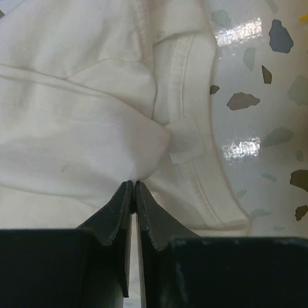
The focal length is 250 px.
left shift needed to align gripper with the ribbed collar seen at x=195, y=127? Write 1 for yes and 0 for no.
0
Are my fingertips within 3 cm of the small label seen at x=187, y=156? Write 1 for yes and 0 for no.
0
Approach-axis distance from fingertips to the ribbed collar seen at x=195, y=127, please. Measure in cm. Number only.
5.4
